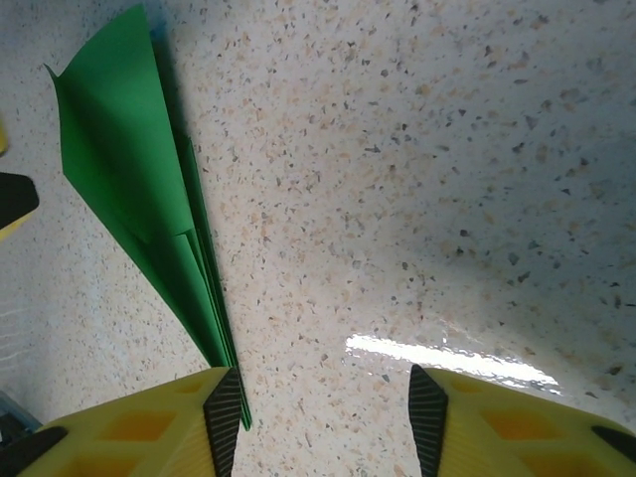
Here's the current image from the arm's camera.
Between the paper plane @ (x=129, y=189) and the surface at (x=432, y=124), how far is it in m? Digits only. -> 0.162
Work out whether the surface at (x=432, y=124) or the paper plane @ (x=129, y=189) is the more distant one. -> paper plane @ (x=129, y=189)
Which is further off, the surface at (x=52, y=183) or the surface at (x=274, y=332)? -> surface at (x=52, y=183)
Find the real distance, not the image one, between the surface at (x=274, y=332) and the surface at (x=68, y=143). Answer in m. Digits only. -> 0.148
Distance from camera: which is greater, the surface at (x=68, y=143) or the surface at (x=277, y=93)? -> surface at (x=68, y=143)
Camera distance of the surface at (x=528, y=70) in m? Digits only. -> 0.094
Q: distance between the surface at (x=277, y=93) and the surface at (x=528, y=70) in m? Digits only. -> 0.084
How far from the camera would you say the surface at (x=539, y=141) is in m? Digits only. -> 0.095
